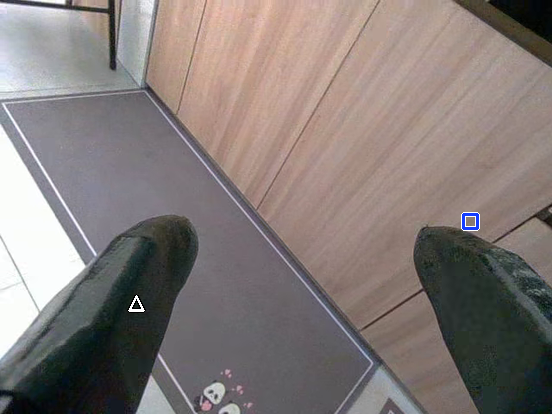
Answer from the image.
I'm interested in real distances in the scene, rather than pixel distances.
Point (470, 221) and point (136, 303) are 75.2 centimetres apart.
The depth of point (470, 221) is 69.4 centimetres.
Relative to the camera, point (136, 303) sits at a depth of 6.7 centimetres.
